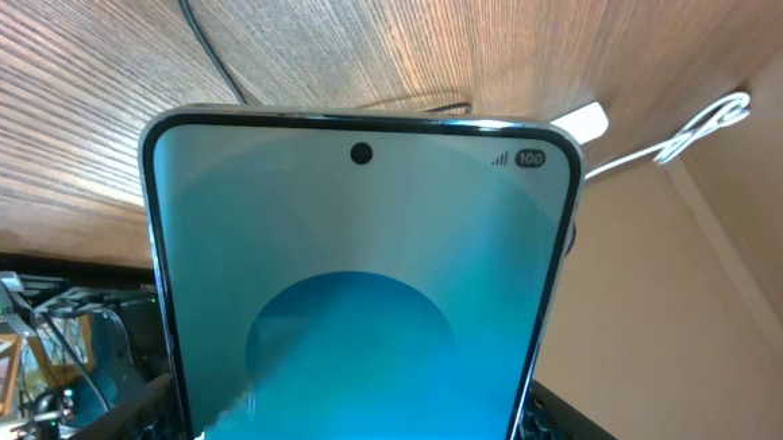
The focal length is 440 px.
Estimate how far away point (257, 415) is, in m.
0.088
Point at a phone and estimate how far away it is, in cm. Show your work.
Position in the image: (359, 228)
Edges: (160, 294), (551, 297)
Span in pixels = sqrt((551 - 160)^2 + (297 - 294)^2) = 391 px
Physical span ≈ 7.0 cm
Distance = focal length * physical span / span in pixels = 440 * 7.0 / 391 = 7.9 cm
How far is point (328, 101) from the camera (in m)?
0.309
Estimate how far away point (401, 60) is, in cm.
29.1
